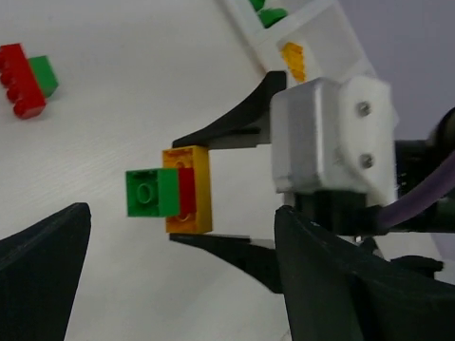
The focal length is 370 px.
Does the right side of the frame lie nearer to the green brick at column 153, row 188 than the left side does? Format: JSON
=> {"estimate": "no"}
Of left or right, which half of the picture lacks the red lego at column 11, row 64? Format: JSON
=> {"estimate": "right"}
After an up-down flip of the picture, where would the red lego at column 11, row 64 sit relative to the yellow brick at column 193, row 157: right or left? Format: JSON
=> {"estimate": "left"}
